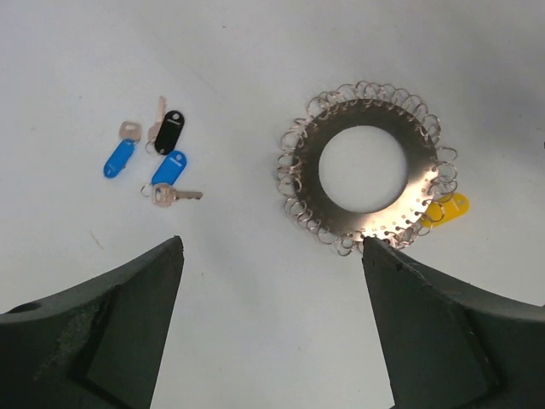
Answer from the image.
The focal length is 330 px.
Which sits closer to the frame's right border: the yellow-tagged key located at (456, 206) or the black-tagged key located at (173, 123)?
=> the yellow-tagged key
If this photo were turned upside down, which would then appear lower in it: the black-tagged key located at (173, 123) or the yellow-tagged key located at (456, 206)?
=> the black-tagged key
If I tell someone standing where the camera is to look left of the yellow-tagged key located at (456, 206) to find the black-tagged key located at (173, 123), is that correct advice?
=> yes
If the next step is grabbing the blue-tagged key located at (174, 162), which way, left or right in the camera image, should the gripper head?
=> left
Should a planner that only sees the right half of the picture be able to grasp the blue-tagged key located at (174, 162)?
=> no
